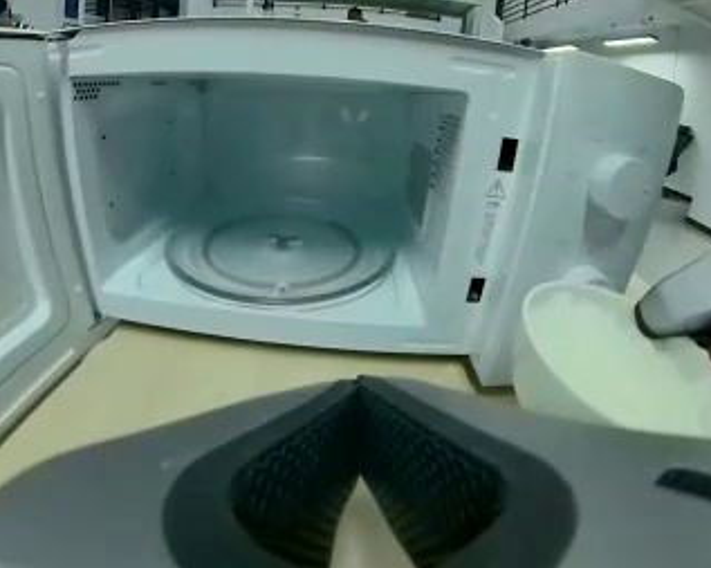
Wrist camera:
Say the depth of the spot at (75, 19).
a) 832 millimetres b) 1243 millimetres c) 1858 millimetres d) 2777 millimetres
d
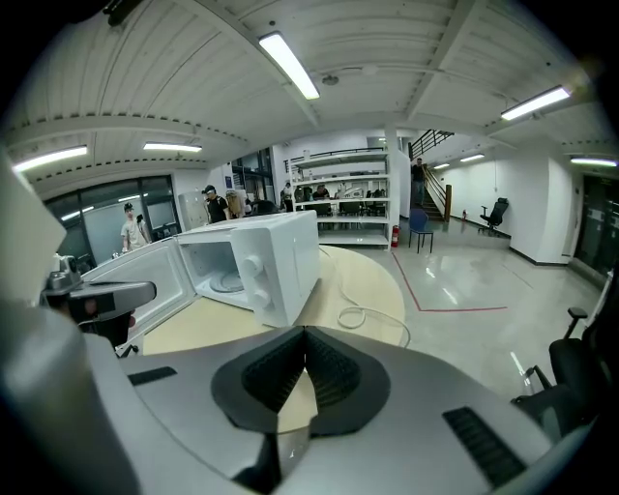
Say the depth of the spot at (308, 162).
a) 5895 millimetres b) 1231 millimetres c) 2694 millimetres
c
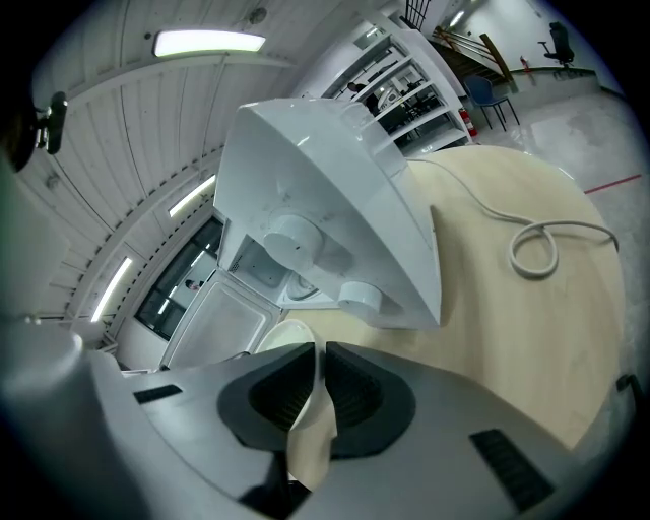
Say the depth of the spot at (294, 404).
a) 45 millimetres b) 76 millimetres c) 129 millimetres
b
